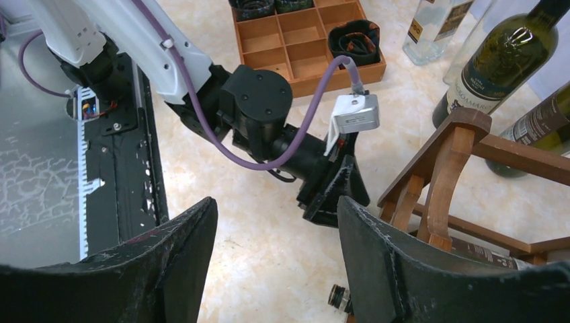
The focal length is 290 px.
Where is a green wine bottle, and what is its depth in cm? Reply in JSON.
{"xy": [517, 47], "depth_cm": 34.4}
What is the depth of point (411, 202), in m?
0.33
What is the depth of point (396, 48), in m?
0.60
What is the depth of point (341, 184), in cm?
31.9
